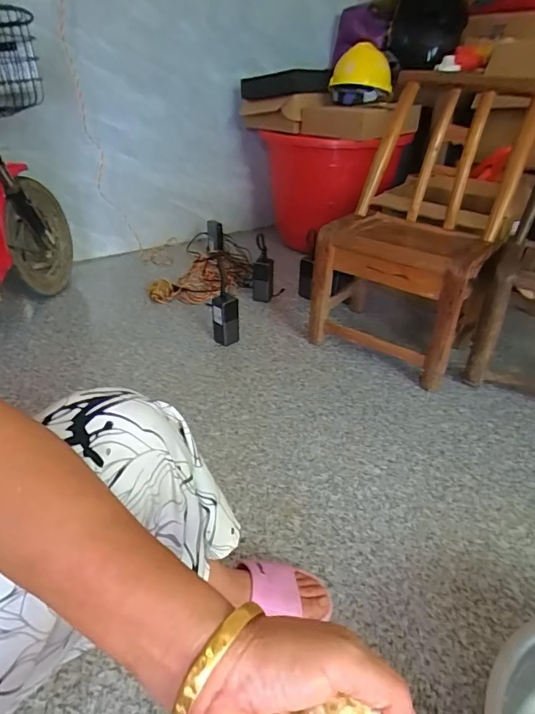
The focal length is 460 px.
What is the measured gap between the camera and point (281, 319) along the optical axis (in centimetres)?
134.9

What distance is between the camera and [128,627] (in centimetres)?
22.5

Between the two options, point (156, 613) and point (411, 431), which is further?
point (411, 431)

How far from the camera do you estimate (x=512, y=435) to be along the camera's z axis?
0.961m

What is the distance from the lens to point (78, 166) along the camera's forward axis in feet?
4.967

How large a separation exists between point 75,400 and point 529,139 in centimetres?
126.0

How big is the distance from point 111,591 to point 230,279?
54.57 inches

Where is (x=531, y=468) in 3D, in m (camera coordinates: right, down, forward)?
(0.510, 0.214, 0.881)

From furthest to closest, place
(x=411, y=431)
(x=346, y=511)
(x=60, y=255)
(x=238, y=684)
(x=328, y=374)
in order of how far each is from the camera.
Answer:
1. (x=60, y=255)
2. (x=328, y=374)
3. (x=411, y=431)
4. (x=346, y=511)
5. (x=238, y=684)

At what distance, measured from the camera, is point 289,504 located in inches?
31.19

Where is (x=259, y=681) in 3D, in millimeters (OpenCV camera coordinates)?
(-4, 147, 207)

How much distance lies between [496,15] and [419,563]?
7.690 ft

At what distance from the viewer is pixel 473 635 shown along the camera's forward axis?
2.011 feet

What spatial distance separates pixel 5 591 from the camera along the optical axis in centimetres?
30.3

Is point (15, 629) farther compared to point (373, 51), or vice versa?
point (373, 51)

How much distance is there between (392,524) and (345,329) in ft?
1.866

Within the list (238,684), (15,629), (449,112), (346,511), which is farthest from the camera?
(449,112)

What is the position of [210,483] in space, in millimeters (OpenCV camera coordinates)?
(-54, 120, 433)

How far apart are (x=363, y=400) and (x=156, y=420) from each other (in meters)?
0.769

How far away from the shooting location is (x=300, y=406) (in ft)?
3.330

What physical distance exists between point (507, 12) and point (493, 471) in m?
2.203

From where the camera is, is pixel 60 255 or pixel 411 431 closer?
pixel 411 431

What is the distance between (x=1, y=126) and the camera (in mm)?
1398
